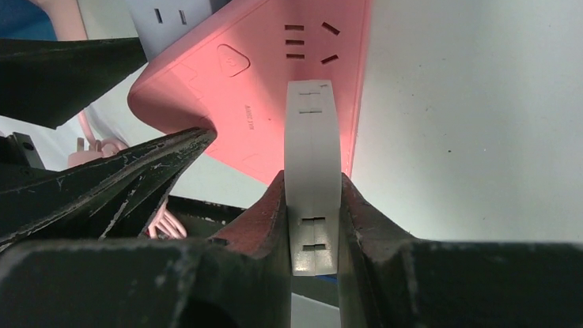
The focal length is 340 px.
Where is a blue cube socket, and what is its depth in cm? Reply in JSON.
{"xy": [12, 19], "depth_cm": 20.9}
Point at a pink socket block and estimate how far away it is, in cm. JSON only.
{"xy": [285, 35], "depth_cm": 13.5}
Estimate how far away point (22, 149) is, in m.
0.181
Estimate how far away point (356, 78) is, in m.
0.146
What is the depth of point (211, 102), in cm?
16.2
